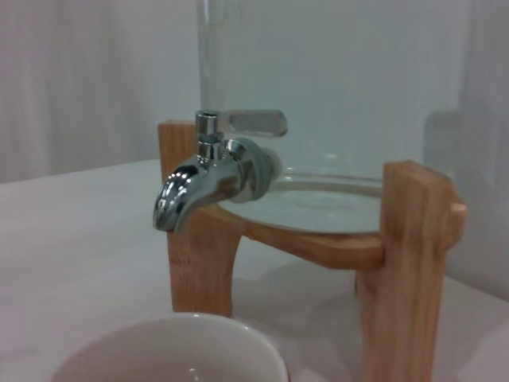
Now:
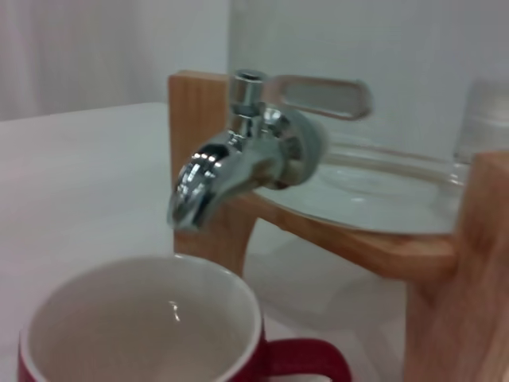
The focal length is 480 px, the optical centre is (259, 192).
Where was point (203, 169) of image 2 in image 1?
[177, 184]
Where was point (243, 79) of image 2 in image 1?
[203, 116]
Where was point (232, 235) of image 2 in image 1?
[218, 256]
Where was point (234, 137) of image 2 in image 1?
[201, 159]
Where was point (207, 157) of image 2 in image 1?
[181, 175]
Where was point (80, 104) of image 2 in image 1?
[94, 166]
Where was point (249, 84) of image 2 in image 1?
[208, 119]
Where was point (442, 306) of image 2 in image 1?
[380, 292]
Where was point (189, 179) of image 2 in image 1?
[167, 193]
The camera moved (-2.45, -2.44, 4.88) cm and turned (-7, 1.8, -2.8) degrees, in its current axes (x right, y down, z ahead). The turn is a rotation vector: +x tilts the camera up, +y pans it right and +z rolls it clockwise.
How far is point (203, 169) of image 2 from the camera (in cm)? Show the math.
Same point in image 1: (177, 184)
Lens distortion: small
Corrected for the turn = (177, 184) rotated by (7, -1.8, 2.8) degrees = (162, 120)
Disparity in y = 120 − 169 = -49 px
Pixels from centre = 120 − 192 = -72 px
Depth = (focal length × move down − pixels from centre × move ahead) ÷ disparity = (480 × (-2.44) − (-72) × 4.88) ÷ (-49) = (-1171.2 − (-351.36)) ÷ (-49) = -819.84 ÷ (-49) = 16.7 cm
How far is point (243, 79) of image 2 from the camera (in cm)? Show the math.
Same point in image 1: (203, 116)
Lens distortion: small
Corrected for the turn = (203, 116) rotated by (7, -1.8, 2.8) degrees = (191, 51)
Disparity in x = 191 − 243 = -52 px
Pixels from centre = 191 − 259 = -68 px
Depth = (focal length × move right − pixels from centre × move ahead) ÷ disparity = (480 × (-2.45) − (-68) × 4.88) ÷ (-52) = (-1176 − (-331.84)) ÷ (-52) = -844.16 ÷ (-52) = 16.2 cm
